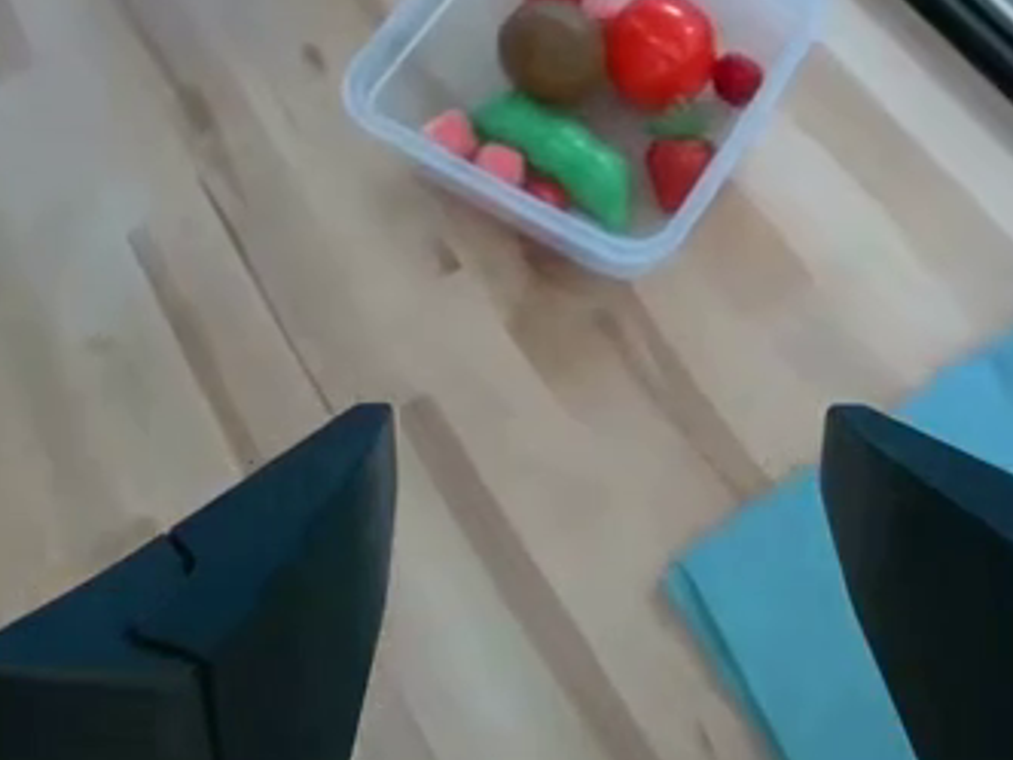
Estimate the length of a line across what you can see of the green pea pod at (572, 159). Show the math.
Real size ≈ 8.2 cm
Endpoints: (493, 100), (630, 203)
Apparent size = sqrt((630 - 493)^2 + (203 - 100)^2) = 171 px
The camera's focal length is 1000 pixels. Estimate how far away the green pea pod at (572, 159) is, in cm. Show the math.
Depth = focal length * real size / apparent size = 1000 * 8.2 / 171 = 48.0 cm
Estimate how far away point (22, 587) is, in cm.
41.3
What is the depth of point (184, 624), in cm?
6.1
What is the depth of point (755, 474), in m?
0.412
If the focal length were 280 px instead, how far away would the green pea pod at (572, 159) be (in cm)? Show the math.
Depth = focal length * real size / apparent size = 280 * 8.2 / 171 = 13.4 cm
